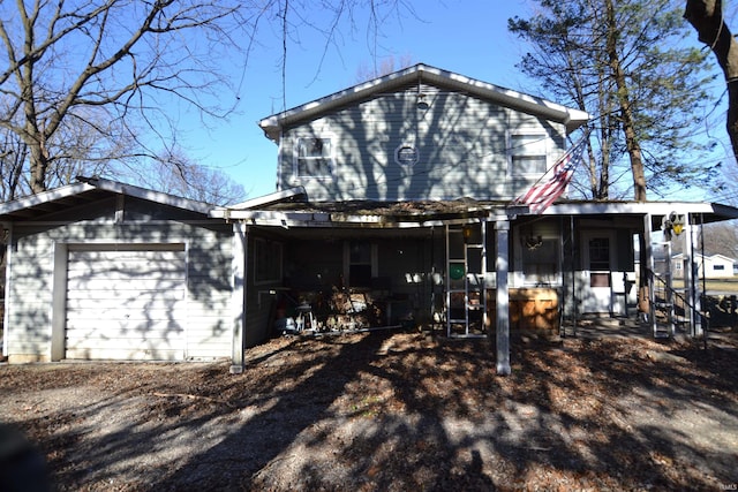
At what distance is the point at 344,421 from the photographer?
536cm

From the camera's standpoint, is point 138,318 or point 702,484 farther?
point 138,318

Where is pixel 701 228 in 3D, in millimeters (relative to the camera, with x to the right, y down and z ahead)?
(6896, -359, 9125)

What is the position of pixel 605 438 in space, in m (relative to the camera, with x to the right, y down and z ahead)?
(2.54, 2.06, 4.72)

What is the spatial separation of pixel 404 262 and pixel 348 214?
4500mm

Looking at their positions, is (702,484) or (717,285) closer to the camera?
(702,484)

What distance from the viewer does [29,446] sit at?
95cm

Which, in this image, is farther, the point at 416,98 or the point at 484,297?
the point at 416,98

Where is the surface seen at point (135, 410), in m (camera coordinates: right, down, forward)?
(-3.15, 2.22, 5.93)

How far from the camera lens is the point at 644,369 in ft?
23.8

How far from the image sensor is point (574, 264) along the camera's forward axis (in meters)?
11.6

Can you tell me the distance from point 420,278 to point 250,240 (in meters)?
4.67

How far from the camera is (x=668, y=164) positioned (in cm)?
1487

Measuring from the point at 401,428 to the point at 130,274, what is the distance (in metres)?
6.98

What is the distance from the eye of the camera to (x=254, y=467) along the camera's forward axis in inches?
166

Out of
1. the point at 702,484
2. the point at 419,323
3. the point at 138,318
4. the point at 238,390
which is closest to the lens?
the point at 702,484

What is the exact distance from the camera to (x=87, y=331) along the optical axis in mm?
9172

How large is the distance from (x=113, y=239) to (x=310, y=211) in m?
4.23

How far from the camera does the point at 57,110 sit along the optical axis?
527 inches

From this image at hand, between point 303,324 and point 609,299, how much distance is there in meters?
8.06

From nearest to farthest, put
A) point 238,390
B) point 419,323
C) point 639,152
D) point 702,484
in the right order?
point 702,484, point 238,390, point 419,323, point 639,152

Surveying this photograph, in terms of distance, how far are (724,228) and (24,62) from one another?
9679 cm

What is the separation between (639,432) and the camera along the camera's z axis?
192 inches
